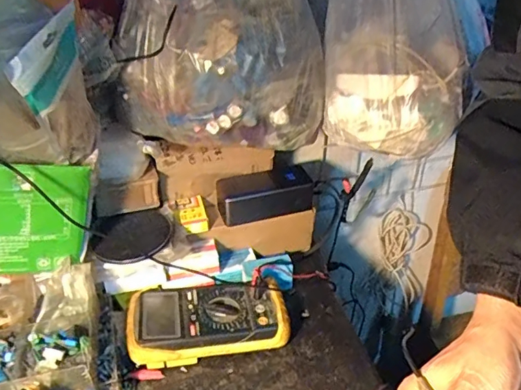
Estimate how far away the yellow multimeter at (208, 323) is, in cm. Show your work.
Endpoints: (125, 333), (289, 316)
Real size ≈ 20.3 cm
Size in the image = √((289 - 125)² + (333 - 316)²) = 165 px
Focal length ≈ 470 px
Depth = focal length × real size / size in the image = 470 × 20.3 / 165 = 57.8 cm
